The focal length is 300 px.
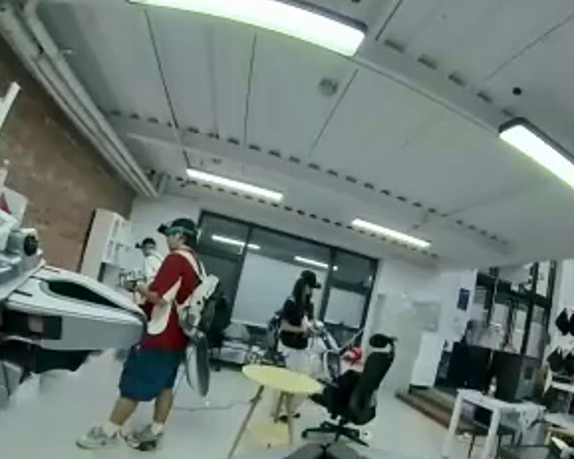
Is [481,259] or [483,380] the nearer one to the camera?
[483,380]

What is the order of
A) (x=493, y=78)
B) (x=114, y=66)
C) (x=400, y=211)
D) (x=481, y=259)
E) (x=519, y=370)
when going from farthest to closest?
(x=481, y=259), (x=400, y=211), (x=114, y=66), (x=519, y=370), (x=493, y=78)

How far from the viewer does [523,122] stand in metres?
1.457

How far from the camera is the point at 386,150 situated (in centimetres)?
288.3

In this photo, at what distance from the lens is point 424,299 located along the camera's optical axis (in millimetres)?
5015

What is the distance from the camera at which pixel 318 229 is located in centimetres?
520.4

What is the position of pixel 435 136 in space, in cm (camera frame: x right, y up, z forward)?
(124.3, 84.3, 241.6)

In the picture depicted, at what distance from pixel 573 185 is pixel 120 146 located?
4.295 metres

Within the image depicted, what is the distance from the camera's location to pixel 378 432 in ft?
9.439

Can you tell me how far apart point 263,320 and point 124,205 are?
2.978m

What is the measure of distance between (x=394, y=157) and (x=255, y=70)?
5.076 ft

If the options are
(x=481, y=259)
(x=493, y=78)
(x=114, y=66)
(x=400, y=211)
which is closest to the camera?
(x=493, y=78)

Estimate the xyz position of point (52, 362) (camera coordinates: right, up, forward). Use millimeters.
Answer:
(-184, -91, 189)

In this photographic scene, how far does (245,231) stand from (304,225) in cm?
101.3

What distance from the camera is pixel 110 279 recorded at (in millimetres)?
4064

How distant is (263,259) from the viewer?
5.083 meters

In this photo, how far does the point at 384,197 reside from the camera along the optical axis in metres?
3.724

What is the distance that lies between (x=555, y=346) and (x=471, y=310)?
2834 millimetres

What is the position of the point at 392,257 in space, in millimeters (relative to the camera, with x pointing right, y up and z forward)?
(1869, -456, 5144)

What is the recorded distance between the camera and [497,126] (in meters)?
1.794

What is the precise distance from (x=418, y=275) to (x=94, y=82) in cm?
544.0

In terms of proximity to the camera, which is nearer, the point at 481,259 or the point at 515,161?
the point at 515,161
